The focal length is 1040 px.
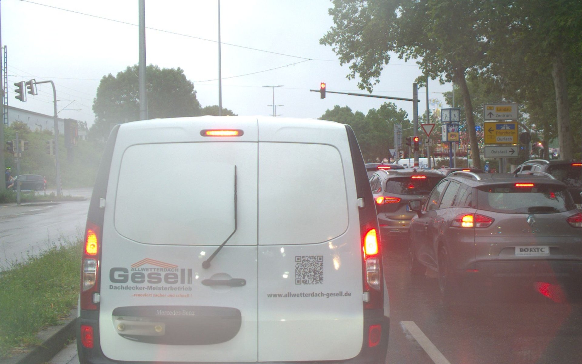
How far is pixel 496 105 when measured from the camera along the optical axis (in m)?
43.5

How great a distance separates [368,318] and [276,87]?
132 cm

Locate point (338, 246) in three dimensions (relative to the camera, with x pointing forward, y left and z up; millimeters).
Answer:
(5498, -263, -358)

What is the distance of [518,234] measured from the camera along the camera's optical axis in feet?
37.3

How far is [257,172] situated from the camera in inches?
216

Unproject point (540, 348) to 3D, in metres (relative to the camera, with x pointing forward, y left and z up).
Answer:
(11.27, -2.72, -1.83)

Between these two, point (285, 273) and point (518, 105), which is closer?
point (285, 273)

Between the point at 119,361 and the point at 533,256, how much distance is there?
6844 mm

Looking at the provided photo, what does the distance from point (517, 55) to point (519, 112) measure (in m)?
10.6

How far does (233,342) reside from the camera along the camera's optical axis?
5.41 metres

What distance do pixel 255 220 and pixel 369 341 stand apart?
0.88 metres

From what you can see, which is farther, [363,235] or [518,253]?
[518,253]

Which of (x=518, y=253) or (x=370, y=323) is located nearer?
(x=370, y=323)

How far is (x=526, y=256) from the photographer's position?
1131 centimetres

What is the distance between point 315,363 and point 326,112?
1322 millimetres

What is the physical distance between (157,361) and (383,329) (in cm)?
121

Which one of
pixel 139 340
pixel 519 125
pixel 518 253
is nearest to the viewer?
pixel 139 340

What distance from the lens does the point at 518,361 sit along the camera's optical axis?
11270 mm

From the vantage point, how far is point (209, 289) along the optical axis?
5483mm

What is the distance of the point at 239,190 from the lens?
18.0 ft

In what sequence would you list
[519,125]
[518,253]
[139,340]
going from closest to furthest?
1. [139,340]
2. [518,253]
3. [519,125]

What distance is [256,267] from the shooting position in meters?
5.46

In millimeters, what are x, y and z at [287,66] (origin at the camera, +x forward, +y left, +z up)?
(5483, 7, 586)
